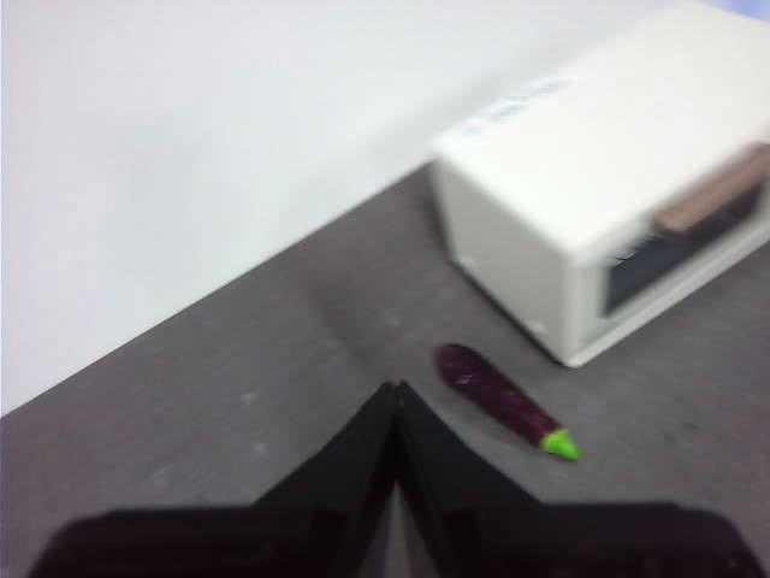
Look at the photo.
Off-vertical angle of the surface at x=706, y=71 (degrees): 90
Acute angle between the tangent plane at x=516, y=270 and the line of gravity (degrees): 1
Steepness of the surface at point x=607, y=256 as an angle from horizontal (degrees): 88
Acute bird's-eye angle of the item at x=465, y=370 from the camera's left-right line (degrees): 44
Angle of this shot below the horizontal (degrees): 47
